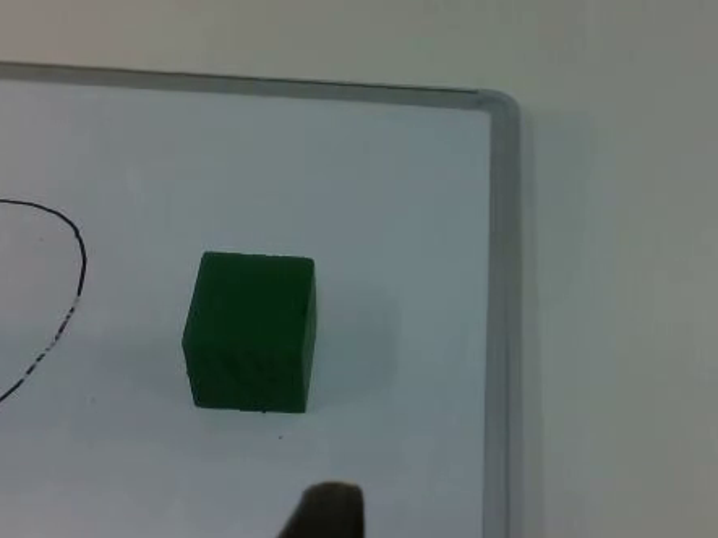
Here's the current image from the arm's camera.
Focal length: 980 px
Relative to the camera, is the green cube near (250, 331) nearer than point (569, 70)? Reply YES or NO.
YES
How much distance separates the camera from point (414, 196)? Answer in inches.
20.6
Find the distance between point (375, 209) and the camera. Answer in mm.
518
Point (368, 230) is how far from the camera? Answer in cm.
50.8
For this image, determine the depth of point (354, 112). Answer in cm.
57.0
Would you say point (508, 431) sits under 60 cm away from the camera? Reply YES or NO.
YES
